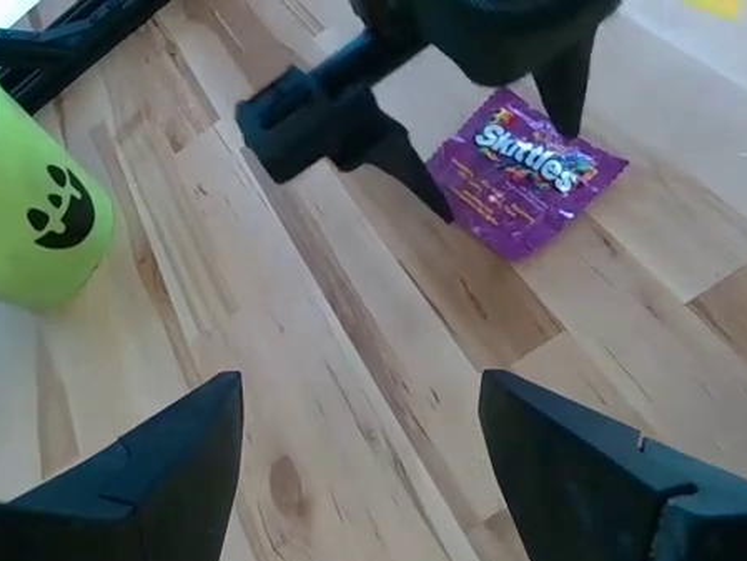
Input: If a printed copy of the photo were rotated by 180 degrees twice, where would the lime green bucket near column 9, row 240 be, right or left?
Output: left
Input: Would turning the camera right reduce the error in centring the purple packet near column 519, row 177?
Output: yes
